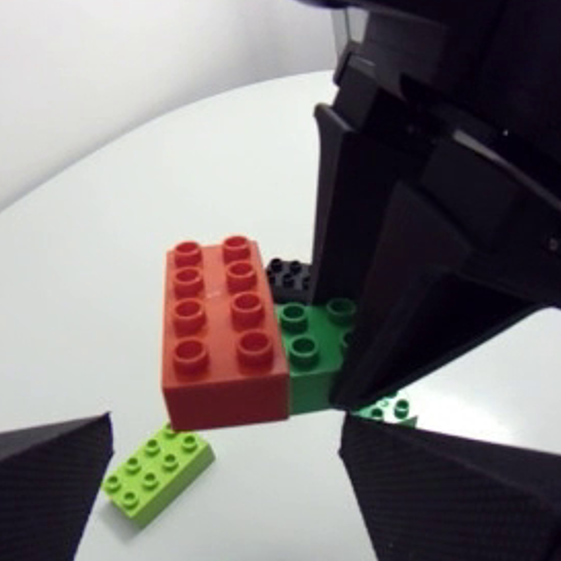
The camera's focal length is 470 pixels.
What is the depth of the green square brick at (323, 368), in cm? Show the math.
Real span ≈ 3.3 cm
Endpoints: (315, 307), (328, 407)
Span in pixels = √((328 − 315)² + (407 − 307)²) = 101 px
Distance = focal length × real span ÷ span in pixels = 470 × 3.3 ÷ 101 = 15.4 cm
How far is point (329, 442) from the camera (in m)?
0.26
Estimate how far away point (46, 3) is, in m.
0.56
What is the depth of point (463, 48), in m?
0.07
